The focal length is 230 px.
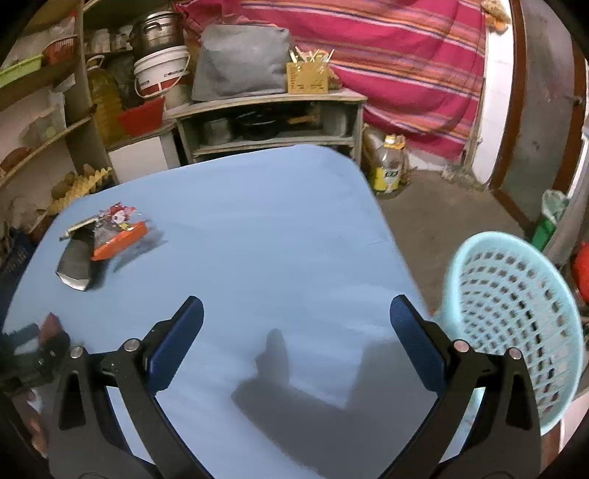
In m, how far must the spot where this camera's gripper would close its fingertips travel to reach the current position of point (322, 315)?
0.062

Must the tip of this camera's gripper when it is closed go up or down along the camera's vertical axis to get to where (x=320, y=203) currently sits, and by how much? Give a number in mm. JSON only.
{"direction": "up", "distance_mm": 76}

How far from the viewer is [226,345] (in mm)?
162

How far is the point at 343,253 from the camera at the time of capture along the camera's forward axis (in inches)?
8.93

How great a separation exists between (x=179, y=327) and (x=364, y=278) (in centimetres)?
16.8

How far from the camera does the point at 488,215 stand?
3.345 ft

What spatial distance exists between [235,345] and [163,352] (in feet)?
0.350

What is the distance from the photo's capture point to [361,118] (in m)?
0.767

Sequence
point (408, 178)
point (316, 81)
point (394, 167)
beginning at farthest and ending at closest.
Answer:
point (408, 178), point (394, 167), point (316, 81)

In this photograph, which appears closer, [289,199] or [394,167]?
[289,199]

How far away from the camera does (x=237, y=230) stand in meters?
0.263

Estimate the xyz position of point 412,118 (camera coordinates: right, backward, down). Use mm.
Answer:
(707, -1090, -691)

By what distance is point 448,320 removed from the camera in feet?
0.452

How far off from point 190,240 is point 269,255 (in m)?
0.104

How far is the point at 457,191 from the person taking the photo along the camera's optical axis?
121.6cm

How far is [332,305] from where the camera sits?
18.5cm

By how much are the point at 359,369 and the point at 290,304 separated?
0.263ft

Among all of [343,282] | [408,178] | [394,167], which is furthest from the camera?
[408,178]

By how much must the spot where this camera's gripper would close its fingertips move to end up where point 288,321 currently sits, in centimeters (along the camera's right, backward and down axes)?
(-0.6, -4.7, 3.5)

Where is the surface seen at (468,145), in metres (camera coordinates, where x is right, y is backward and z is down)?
(1.263, -1.188, -0.641)

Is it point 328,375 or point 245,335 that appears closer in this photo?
point 328,375

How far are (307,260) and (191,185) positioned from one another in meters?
0.253

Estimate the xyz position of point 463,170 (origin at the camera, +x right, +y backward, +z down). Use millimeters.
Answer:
(1239, -1277, -468)

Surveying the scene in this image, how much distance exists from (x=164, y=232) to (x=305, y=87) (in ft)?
2.433

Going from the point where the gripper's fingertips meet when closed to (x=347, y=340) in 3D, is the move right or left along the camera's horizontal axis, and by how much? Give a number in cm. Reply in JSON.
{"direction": "right", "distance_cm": 4.1}

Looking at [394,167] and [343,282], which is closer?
[343,282]

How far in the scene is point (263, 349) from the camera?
159 mm
